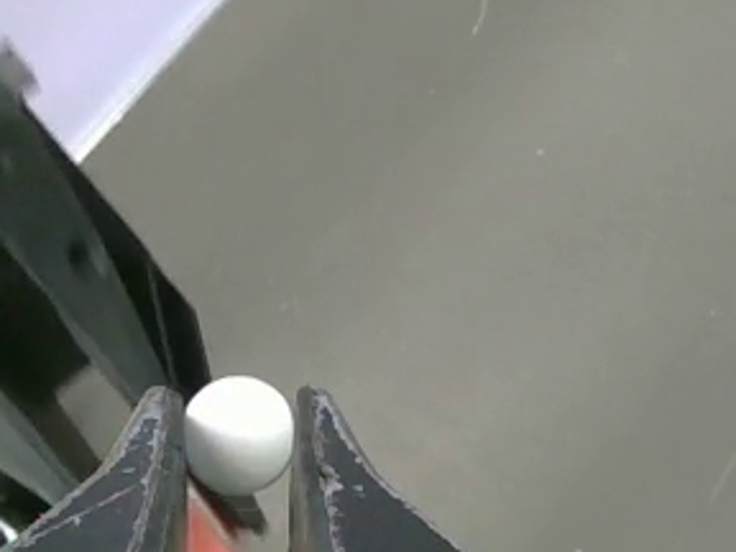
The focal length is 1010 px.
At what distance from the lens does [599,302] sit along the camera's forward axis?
64.5 centimetres

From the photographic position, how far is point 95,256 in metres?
0.235

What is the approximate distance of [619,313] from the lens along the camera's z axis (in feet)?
2.090

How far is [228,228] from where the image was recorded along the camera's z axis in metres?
0.786

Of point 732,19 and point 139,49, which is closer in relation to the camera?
point 732,19

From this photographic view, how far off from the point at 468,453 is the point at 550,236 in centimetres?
15.5

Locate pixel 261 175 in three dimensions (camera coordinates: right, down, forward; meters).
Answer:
(-0.085, -0.080, 0.796)

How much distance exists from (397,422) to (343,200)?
18.4 cm

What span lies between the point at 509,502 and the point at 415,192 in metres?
0.236

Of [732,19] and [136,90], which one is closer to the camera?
[732,19]

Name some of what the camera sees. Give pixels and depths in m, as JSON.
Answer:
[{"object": "white cap", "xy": [238, 430], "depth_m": 0.130}]

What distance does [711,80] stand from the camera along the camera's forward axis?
2.238ft

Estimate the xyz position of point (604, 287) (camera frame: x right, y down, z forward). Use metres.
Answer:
(0.148, 0.007, 0.647)

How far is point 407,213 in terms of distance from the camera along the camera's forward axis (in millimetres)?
728

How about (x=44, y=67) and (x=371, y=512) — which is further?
(x=44, y=67)

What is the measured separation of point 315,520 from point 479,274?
0.595 metres

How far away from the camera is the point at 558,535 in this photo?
1.944 ft

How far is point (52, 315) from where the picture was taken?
269 mm
